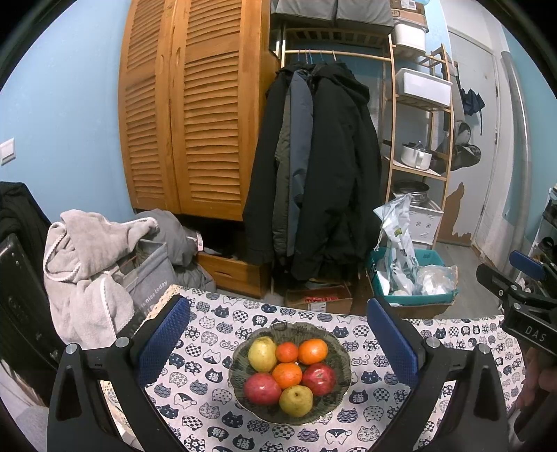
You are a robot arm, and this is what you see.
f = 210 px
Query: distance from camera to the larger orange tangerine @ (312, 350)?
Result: Around 0.383 m.
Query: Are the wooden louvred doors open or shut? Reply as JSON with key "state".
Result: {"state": "open"}
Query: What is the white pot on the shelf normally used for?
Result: It is normally used for cooking food.
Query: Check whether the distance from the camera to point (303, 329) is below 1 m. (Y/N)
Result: Y.
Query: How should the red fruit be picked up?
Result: Gently, to avoid bruising it.
